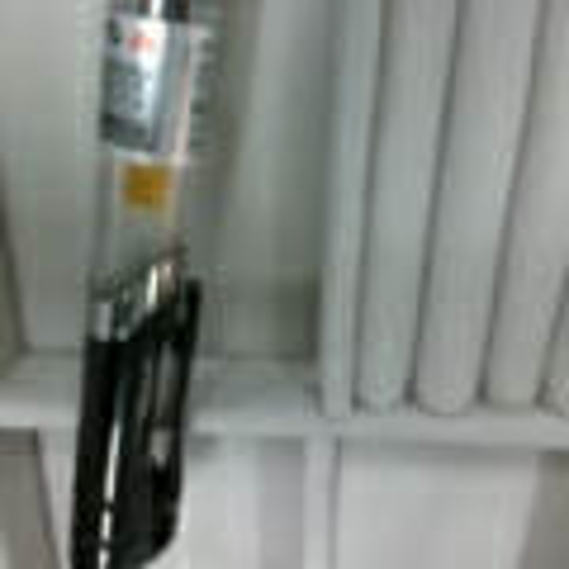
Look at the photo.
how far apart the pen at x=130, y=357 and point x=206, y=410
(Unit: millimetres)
Measured point to point, the pen at x=130, y=357 and point x=206, y=410 are 19 millimeters apart.
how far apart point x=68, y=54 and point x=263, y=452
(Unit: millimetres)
Measured point to point, point x=68, y=54 and point x=263, y=452 are 75 millimeters apart.
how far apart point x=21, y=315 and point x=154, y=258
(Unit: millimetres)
Measured point to point, point x=21, y=315 and point x=154, y=258 are 43 millimeters apart.
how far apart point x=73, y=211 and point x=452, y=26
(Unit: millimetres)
Measured point to point, point x=73, y=211 and point x=452, y=26 are 63 millimeters apart.
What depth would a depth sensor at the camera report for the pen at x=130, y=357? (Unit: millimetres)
The pen at x=130, y=357 appears at a camera distance of 96 millimeters.
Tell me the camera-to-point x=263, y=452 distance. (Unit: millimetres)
The distance between the lens and point x=263, y=452 is 134 millimeters.
